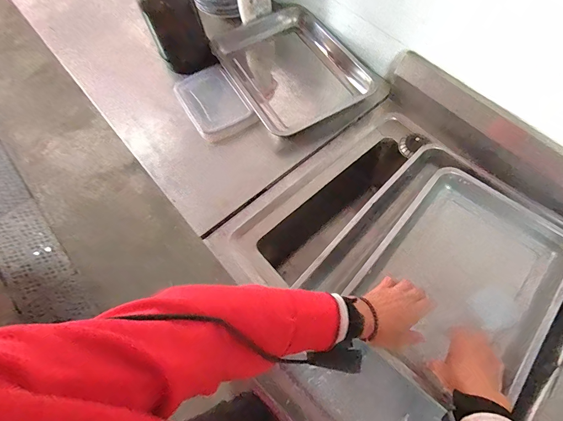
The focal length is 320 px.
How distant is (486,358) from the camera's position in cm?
46.1

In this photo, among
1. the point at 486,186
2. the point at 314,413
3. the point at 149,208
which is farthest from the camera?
the point at 149,208

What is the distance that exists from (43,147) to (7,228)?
42.9cm

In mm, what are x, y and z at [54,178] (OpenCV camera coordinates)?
(-1102, -159, 1673)

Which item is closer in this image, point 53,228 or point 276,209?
point 276,209

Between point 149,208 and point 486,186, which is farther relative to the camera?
point 149,208

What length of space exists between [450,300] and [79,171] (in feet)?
5.74

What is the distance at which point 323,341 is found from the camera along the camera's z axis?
412 millimetres

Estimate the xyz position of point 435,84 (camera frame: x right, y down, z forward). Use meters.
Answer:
(0.347, -0.285, 0.692)

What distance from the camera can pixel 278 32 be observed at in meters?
0.94

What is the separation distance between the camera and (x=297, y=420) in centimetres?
51.7

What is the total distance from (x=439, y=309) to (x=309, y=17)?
85.2 cm

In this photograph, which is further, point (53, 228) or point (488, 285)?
point (53, 228)

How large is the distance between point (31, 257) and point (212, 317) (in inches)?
63.31

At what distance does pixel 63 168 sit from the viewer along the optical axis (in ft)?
5.51

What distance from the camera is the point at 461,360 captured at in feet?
1.46

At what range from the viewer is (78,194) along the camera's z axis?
1.65 metres

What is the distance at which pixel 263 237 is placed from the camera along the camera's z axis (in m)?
0.67

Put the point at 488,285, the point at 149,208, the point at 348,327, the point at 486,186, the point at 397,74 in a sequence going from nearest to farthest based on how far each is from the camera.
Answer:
the point at 348,327 < the point at 488,285 < the point at 486,186 < the point at 397,74 < the point at 149,208

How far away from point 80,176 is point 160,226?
0.51m

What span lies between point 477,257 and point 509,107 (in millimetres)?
320

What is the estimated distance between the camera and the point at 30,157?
1761 mm

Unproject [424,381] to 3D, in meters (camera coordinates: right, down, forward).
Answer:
(0.220, 0.262, 0.492)
